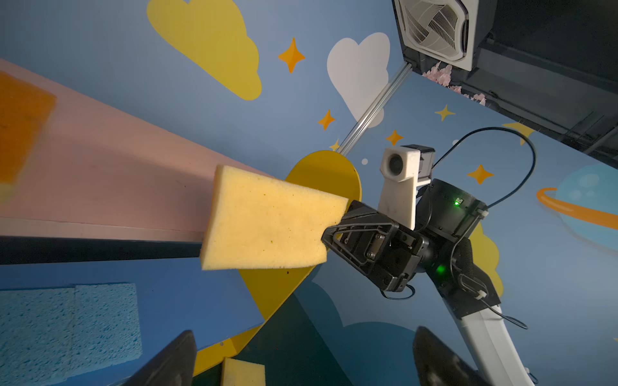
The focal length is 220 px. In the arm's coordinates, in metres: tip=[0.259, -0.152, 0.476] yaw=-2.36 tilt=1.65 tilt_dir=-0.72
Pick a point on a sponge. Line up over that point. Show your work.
Sponge: pixel (271, 217)
Going straight down, the gripper lands: below the picture
Error right in the picture ~ -0.030 m
Error up in the picture ~ 0.085 m
Picture right, in the arm's axes = (cos(yaw), sin(yaw)) = (cos(-2.36), sin(-2.36)) = (-0.710, -0.704)
Picture up, in the arm's axes = (-sin(yaw), cos(yaw)) = (0.704, -0.710)
Move = error right * picture right + error up * picture up = -0.030 * (-0.710, -0.704) + 0.085 * (0.704, -0.710) = (0.081, -0.039) m
New position = tip + move = (0.259, -0.152) + (0.081, -0.039) = (0.340, -0.191) m
Length of the move = sqrt(0.081**2 + (-0.039)**2) = 0.090 m
Lined up already (within 0.02 m)? 0.090 >= 0.02, so no
